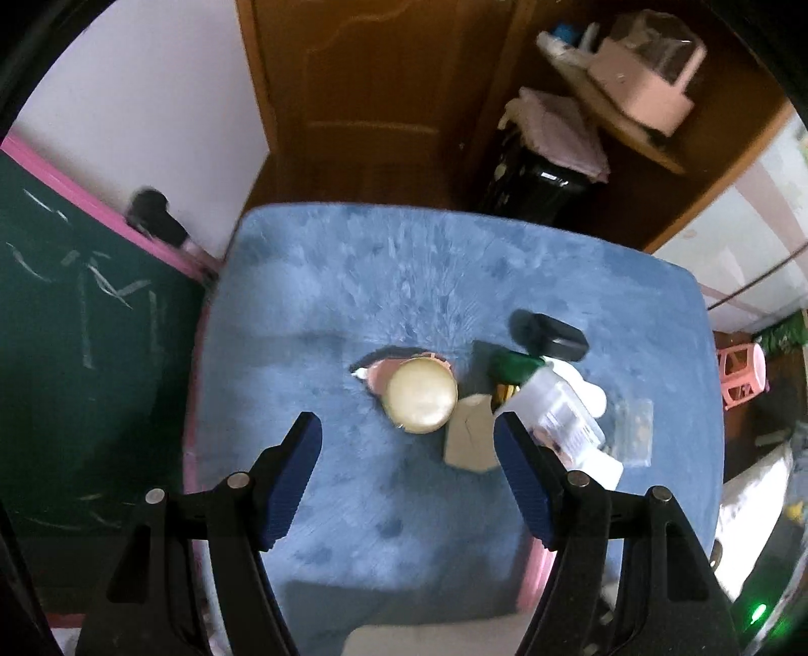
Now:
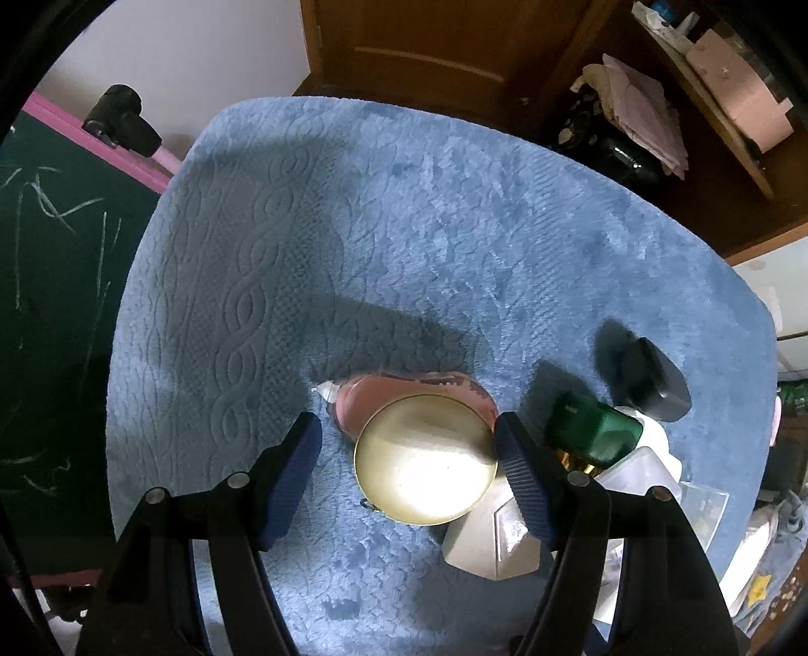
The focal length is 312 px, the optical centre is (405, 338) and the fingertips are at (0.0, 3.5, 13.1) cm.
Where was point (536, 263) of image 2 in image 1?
[463, 287]
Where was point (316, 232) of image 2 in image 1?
[337, 293]
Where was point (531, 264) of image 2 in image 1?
[460, 288]
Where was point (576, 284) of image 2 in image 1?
[490, 294]
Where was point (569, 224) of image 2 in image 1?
[481, 259]
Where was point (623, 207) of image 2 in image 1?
[520, 236]
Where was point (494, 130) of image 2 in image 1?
[427, 209]
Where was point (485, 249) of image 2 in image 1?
[431, 286]
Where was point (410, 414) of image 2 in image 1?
[406, 370]
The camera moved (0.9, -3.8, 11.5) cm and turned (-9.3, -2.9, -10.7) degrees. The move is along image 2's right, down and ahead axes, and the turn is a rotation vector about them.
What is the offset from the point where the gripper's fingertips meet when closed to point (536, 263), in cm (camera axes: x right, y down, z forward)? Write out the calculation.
Same point in image 1: (463, 287)
Lens distortion: too large to triangulate
Estimated depth ≈ 14.7 cm
Right of the camera ≈ 6.8 cm
Down from the camera ≈ -3.8 cm
From the fingertips = (right, down, depth) − fingertips = (6.8, -3.8, 14.7) − (0.0, 3.5, 13.1) = (6.8, -7.3, 1.6) cm
Would closing now pinch that exact spot? no
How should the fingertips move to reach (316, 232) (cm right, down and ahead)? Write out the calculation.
Same point in image 1: (337, 293)
Lens distortion: small
Without the rotation = (337, 293) rotated by (9.3, 2.9, 10.7) degrees = (366, 230)
Parallax in x = 366 − 316 = 50 px
Pixels from centre = 366 − 405 = -39 px
Depth = (focal length × move right − pixels from centre × move ahead) / parallax = (312 × 0.9 − (-39) × 11.5) / 50 = (280.8 − (-448.5)) / 50 = 729.3 / 50 = 14.6 cm
Right of the camera ≈ -4.4 cm
Down from the camera ≈ -5.3 cm
From the fingertips = (right, down, depth) − fingertips = (-4.4, -5.3, 14.6) − (0.0, 3.5, 13.1) = (-4.4, -8.8, 1.5) cm
Would closing now pinch that exact spot? no
